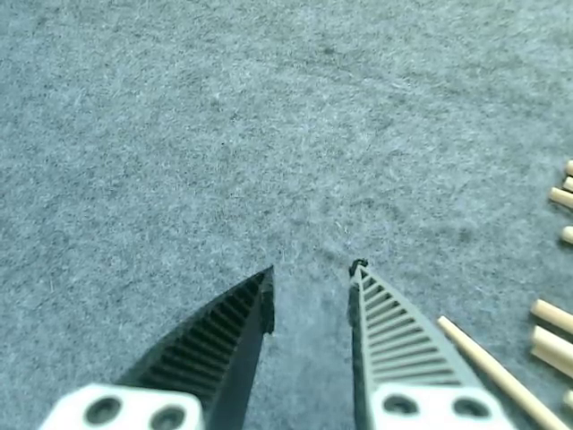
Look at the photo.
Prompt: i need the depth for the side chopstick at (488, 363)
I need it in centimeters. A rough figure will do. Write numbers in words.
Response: Fourteen centimetres

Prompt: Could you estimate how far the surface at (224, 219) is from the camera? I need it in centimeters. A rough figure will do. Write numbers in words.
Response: Eighteen centimetres

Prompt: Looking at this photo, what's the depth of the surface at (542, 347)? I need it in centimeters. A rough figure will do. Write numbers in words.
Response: Thirteen centimetres

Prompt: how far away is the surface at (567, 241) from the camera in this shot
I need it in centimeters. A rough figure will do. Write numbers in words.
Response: Fifteen centimetres

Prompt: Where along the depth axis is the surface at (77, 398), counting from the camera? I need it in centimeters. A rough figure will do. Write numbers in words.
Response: Seven centimetres

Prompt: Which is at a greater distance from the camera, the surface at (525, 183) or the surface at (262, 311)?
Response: The surface at (525, 183)

